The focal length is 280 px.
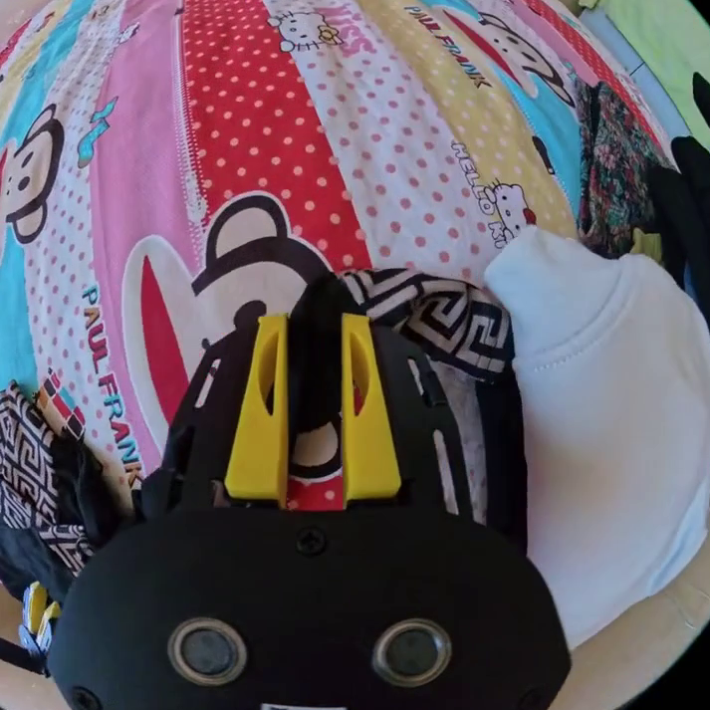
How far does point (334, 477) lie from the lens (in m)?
0.188

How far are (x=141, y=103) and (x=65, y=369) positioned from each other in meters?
0.271

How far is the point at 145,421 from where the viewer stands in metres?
0.170

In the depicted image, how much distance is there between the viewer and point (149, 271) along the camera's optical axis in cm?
16.2

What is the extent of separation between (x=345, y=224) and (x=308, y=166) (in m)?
0.053

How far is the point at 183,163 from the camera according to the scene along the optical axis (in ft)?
0.514

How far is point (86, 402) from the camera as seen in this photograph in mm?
165

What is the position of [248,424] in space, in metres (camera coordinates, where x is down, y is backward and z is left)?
(0.020, -0.072, 0.029)

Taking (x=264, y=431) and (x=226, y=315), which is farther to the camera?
(x=226, y=315)

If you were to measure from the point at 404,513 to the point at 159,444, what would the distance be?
19.6cm

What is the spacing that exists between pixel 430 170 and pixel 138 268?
0.238 meters

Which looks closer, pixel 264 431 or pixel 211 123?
pixel 264 431

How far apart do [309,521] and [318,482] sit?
14.9cm

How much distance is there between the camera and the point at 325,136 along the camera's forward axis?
169 millimetres

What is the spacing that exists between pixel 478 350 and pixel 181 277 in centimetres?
21.0

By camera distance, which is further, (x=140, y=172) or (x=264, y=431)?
(x=140, y=172)

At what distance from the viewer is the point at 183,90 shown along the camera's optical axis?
0.479 feet

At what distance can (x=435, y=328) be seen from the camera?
0.577 ft

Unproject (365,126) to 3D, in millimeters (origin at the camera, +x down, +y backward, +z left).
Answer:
(-175, -172, -15)

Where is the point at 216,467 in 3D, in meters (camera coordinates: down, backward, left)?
(0.029, -0.062, 0.034)

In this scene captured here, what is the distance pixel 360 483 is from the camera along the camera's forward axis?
0.065 m
